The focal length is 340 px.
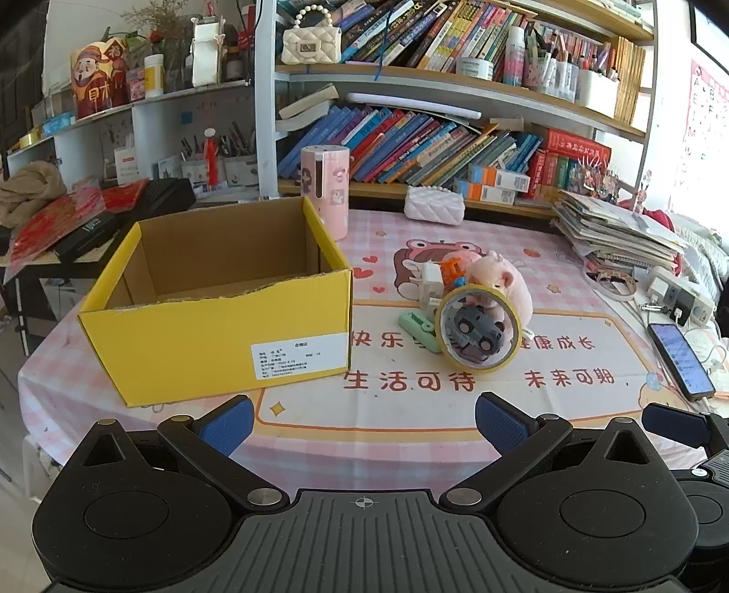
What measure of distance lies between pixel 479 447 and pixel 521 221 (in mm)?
658

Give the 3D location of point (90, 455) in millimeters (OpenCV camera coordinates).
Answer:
(-75, 38, 63)

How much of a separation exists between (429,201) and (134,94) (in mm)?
864

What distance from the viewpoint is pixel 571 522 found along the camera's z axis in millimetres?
46

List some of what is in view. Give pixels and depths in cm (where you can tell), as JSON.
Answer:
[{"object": "orange toy", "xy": [451, 269], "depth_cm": 44.6}, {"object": "phone", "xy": [681, 361]}, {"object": "yellow tape roll", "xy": [479, 330], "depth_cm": 34.4}, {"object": "open yellow cardboard box", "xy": [214, 347], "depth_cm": 27.4}, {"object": "white quilted pouch", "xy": [433, 205], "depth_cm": 66.2}, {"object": "pink plush", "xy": [504, 278], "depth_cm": 34.9}]

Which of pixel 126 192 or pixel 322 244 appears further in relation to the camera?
pixel 126 192

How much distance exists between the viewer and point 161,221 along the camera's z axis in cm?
37.7

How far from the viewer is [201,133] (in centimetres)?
89.1

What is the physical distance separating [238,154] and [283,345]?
30.63 inches

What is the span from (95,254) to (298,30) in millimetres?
623

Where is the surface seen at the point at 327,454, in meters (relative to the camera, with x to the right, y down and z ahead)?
(-0.032, 0.116, 0.266)

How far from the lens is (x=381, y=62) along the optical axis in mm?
568

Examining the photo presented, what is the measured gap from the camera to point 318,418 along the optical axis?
0.969 ft

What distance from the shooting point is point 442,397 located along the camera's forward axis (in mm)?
322

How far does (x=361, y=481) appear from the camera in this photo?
271mm

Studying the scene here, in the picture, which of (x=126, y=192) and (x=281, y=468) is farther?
(x=126, y=192)

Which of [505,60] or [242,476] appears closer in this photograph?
[242,476]

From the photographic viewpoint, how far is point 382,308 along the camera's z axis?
17.24 inches
